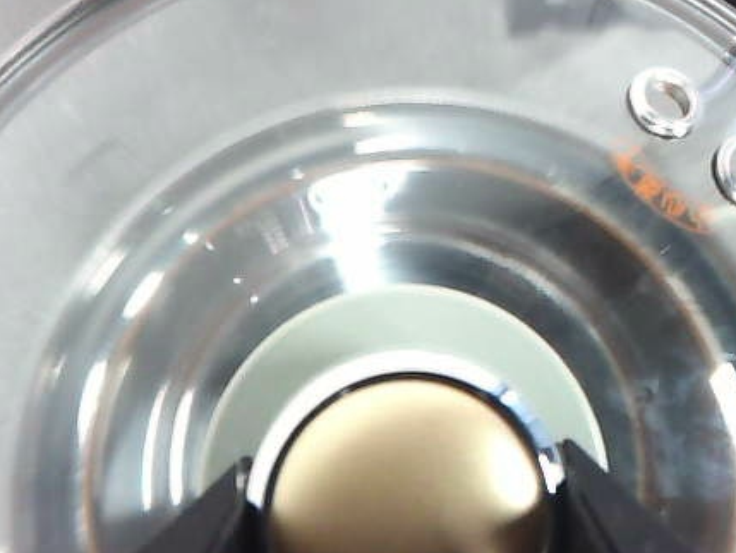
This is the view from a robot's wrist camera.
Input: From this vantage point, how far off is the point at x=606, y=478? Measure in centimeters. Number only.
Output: 11.2
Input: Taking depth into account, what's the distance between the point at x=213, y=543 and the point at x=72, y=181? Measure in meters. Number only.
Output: 0.119
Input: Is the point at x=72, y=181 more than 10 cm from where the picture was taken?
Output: Yes.
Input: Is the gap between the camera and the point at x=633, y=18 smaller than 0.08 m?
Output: No.
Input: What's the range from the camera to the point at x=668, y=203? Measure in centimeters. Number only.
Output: 18.1
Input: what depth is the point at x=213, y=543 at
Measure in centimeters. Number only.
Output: 9.6
